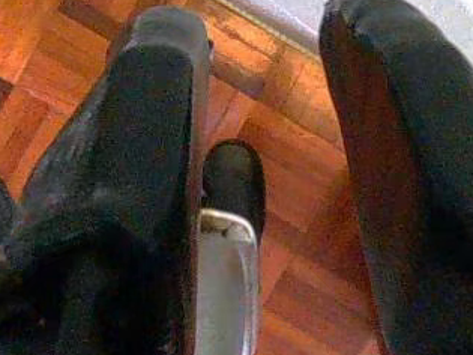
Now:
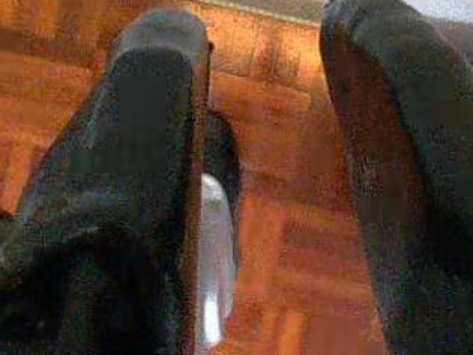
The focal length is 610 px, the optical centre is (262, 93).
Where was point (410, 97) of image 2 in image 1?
on the gripper
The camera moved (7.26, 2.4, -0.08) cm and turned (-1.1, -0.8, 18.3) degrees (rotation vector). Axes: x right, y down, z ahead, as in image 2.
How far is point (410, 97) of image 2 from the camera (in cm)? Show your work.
Match in image 1: it moves with the camera, so can't triangulate
Estimated depth ≈ 6.8 cm
